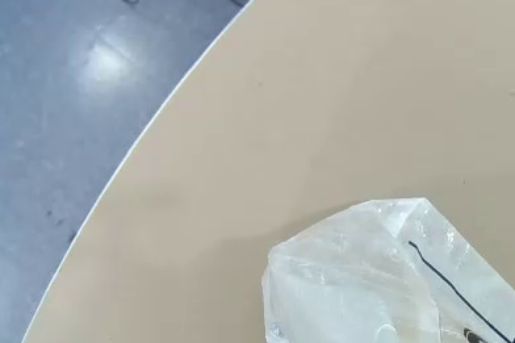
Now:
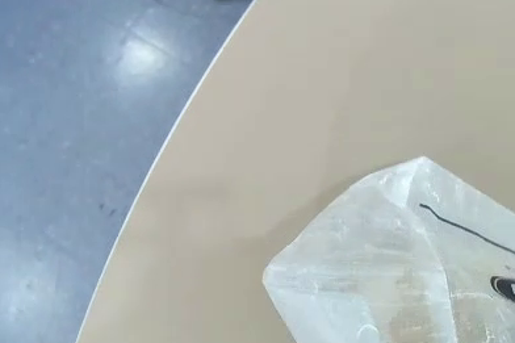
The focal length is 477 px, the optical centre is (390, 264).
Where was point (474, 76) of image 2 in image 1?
[452, 130]
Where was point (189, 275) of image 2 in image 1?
[134, 314]
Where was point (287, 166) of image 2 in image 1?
[247, 208]
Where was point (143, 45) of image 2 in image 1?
[110, 52]
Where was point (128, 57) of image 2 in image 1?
[93, 62]
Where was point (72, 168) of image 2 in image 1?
[24, 171]
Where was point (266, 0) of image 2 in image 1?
[244, 25]
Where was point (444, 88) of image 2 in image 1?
[420, 140]
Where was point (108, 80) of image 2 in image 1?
[70, 84]
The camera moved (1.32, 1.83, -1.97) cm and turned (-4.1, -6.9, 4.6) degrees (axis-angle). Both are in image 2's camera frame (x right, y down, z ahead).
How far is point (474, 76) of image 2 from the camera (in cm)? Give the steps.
Same point in image 1: (452, 130)
Lens distortion: too large to triangulate
Depth by eye ≈ 36.8 cm
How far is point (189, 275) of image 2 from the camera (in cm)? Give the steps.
Same point in image 1: (134, 314)
Lens distortion: too large to triangulate
Depth by eye ≈ 35.3 cm
